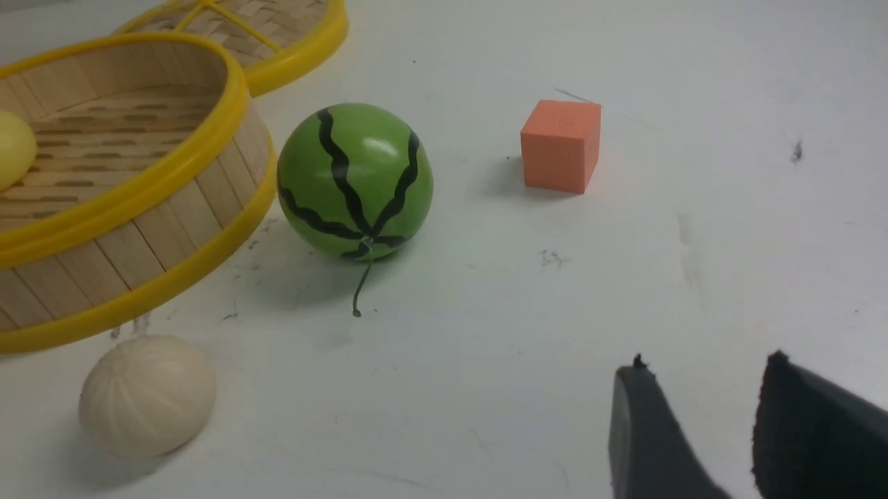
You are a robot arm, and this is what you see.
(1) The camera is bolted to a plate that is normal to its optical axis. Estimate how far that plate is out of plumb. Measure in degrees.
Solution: 43
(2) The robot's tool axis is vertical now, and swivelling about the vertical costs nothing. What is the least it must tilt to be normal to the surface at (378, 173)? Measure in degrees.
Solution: 61
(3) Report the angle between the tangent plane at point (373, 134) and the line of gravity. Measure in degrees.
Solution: 59
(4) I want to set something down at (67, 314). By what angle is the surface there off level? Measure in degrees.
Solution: 87
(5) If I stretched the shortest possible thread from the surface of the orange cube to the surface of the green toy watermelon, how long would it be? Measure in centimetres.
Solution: 5.5
